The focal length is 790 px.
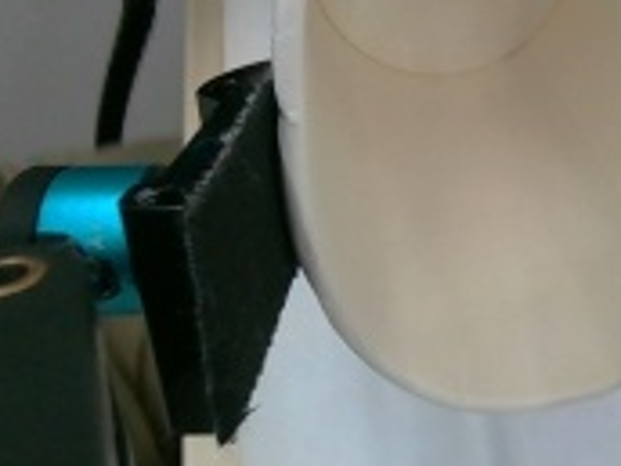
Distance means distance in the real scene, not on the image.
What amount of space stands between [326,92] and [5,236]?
0.165 ft

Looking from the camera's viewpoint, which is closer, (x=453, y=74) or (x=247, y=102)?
(x=247, y=102)

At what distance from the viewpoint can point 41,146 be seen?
43.65 inches

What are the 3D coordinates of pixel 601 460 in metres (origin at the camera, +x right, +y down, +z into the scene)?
(0.078, 0.062, 0.206)

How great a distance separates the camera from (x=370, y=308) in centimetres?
10.4

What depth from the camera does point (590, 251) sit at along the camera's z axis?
0.410 feet

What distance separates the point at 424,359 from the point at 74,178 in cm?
4.8

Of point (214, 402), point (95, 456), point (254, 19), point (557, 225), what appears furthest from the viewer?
point (254, 19)

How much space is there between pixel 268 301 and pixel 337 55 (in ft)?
0.243

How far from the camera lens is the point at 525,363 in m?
0.109

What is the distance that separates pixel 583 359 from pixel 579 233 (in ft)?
0.089

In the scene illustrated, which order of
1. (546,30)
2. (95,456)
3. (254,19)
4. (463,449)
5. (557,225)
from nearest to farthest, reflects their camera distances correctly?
(95,456) < (557,225) < (546,30) < (463,449) < (254,19)

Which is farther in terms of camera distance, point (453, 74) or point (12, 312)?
point (453, 74)

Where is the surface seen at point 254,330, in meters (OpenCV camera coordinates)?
(-0.006, 0.011, 0.092)

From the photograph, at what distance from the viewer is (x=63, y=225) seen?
0.090m

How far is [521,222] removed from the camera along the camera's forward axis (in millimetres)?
134

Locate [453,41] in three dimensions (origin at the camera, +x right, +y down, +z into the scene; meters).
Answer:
(0.031, -0.042, 0.167)

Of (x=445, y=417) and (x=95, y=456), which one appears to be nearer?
(x=95, y=456)

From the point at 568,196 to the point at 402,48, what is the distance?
0.174 feet

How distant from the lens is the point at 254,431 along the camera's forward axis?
0.227m

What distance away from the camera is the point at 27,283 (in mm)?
77

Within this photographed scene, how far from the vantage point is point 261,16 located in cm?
32.9

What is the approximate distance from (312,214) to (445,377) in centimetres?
2.8
